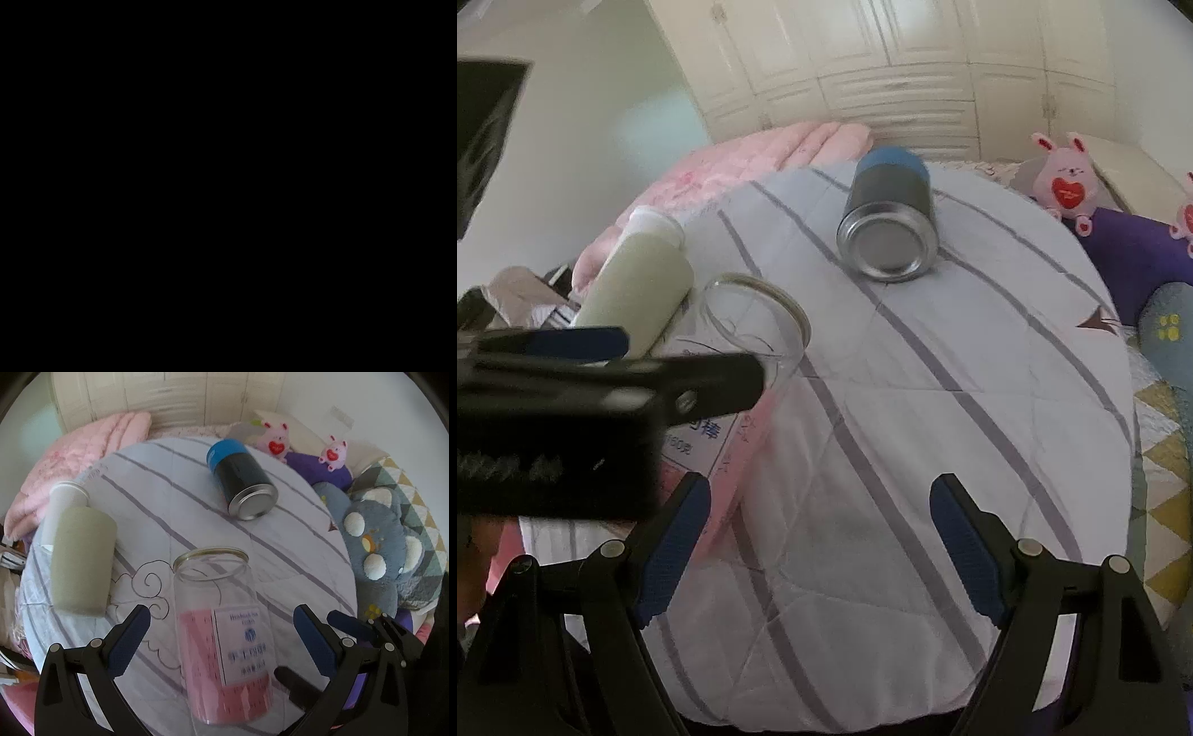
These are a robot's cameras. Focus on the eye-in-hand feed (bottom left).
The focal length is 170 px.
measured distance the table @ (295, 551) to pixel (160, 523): 6.8 inches
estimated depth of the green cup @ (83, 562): 4.7 inches
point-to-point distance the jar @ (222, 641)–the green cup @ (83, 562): 5.3 inches
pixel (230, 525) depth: 8.3 inches
